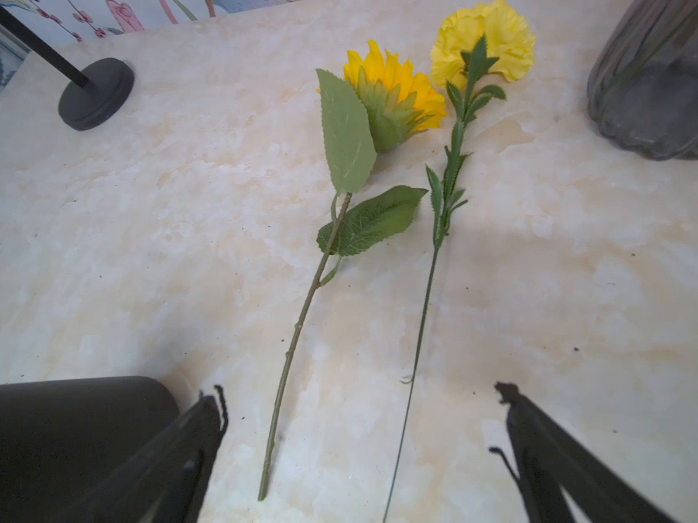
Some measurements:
From the camera's point of view, is the loose sunflower located at (388, 99) more than 90 millimeters away?
Options: No | Yes

Yes

Please give distance of the loose pompom located at (483, 41) from the loose sunflower located at (388, 99).
Options: 170 millimeters | 45 millimeters | 87 millimeters | 23 millimeters

87 millimeters

How much distance separates the camera from the loose pompom located at (483, 41)?
Options: 210 millimeters | 62 millimeters | 114 millimeters

210 millimeters

what is distance of the spot at (347, 331) to the camera
Options: 460 millimeters | 980 millimeters | 216 millimeters

216 millimeters

how far away is the spot at (576, 365) from the camera in this shot
Options: 169 millimeters | 90 millimeters

169 millimeters

The spot at (196, 130) is how far from the camera?
Options: 167 millimeters | 238 millimeters | 340 millimeters | 117 millimeters

340 millimeters

